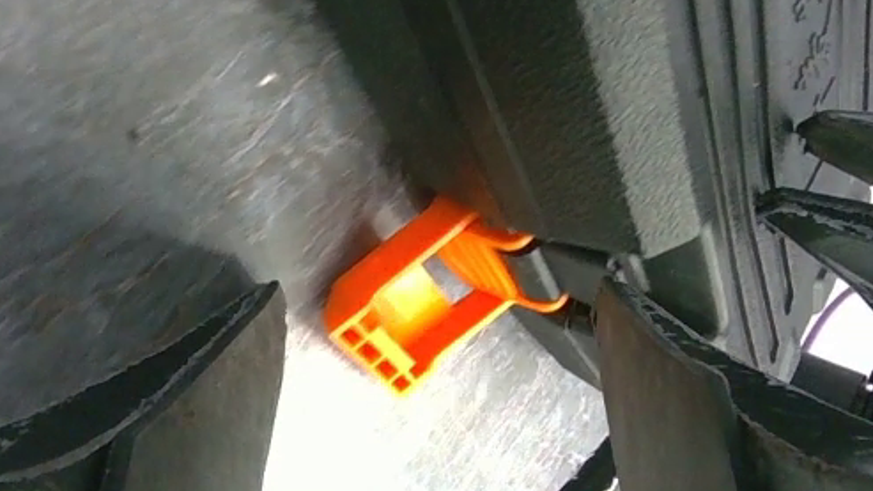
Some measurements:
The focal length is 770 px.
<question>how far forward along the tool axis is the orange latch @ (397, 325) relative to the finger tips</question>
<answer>0.010 m.</answer>
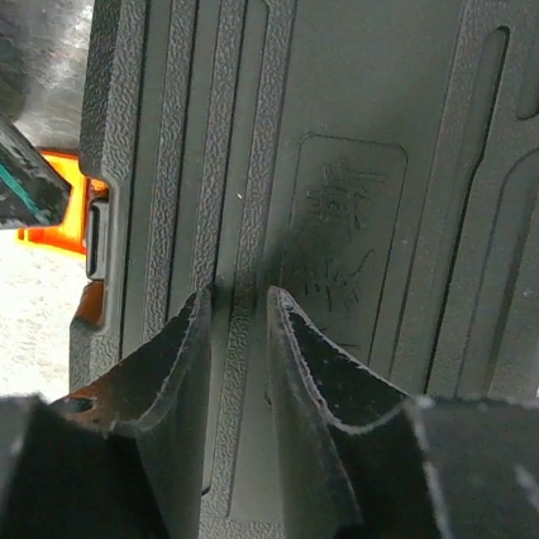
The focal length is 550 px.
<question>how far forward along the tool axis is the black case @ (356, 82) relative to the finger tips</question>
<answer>0.036 m.</answer>
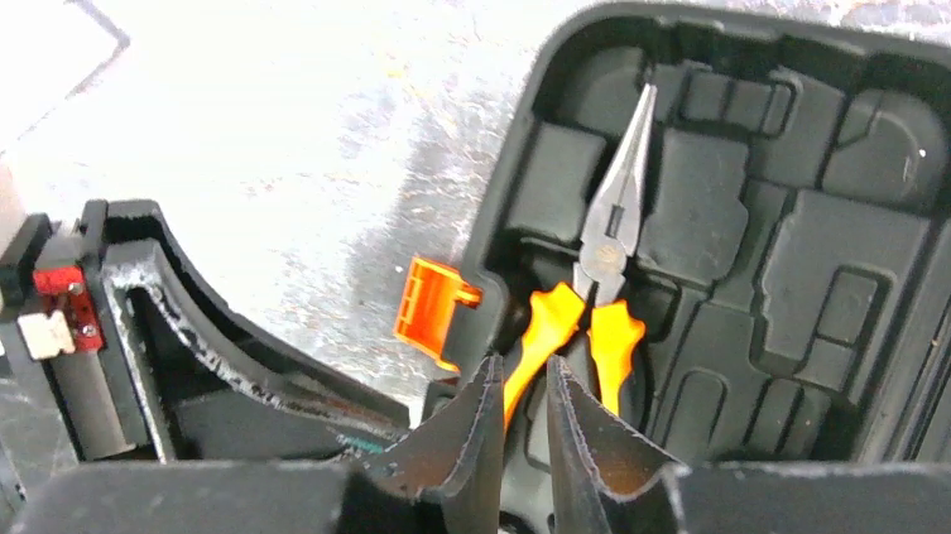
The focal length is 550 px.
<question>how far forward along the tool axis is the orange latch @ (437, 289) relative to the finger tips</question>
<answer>0.072 m.</answer>
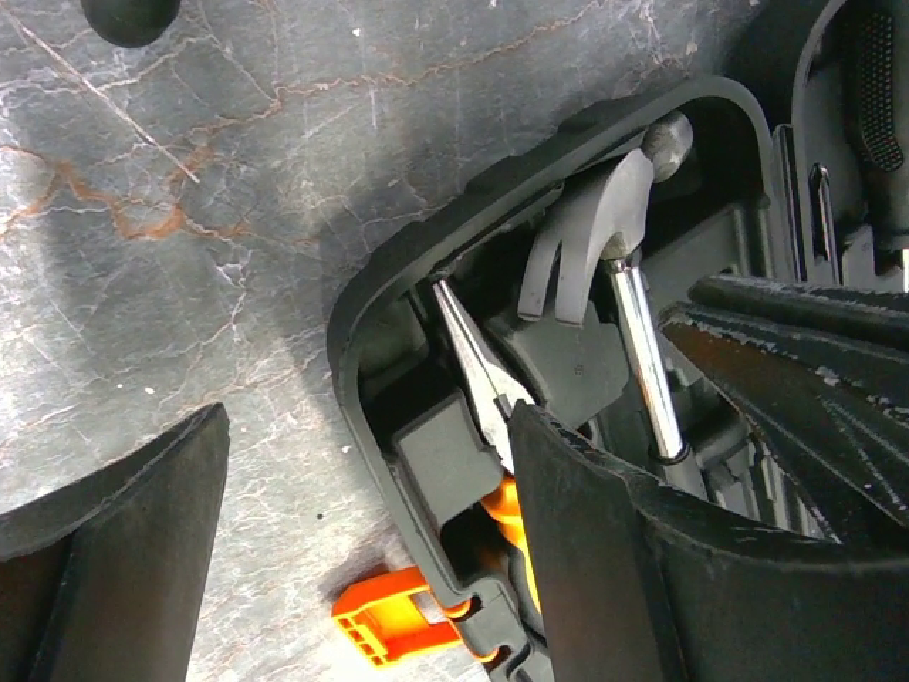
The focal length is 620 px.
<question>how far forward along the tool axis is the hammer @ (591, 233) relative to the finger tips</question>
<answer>0.036 m.</answer>
